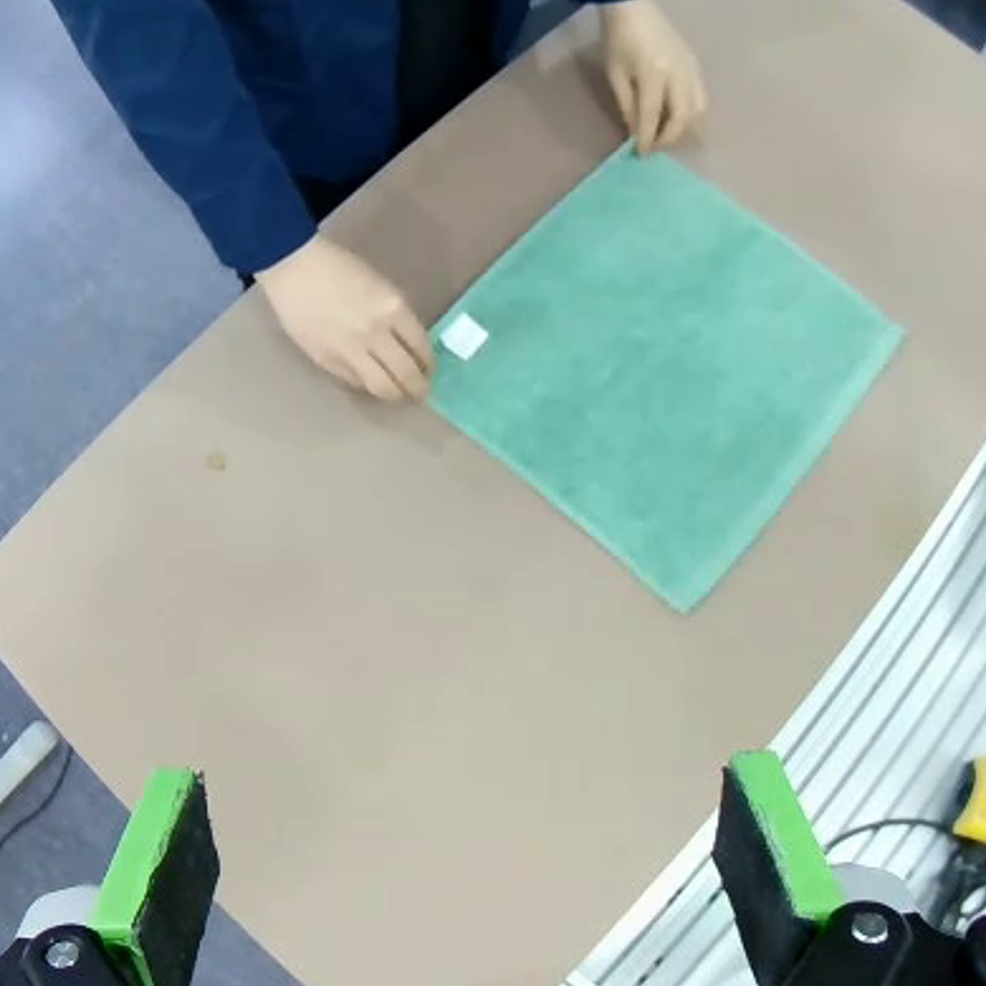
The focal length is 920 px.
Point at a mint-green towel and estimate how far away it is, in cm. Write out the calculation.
Pixel: (673, 362)
Endpoints: (517, 243), (801, 480)
Span in the image = √((801 − 517)² + (480 − 243)²) = 370 px
Real span ≈ 32.7 cm
Depth = focal length × real span / span in the image = 920 × 32.7 / 370 = 81.3 cm
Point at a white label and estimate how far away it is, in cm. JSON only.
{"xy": [463, 337], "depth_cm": 78.1}
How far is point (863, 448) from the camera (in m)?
0.748
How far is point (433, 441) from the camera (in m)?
0.761
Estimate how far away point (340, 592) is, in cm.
73.1
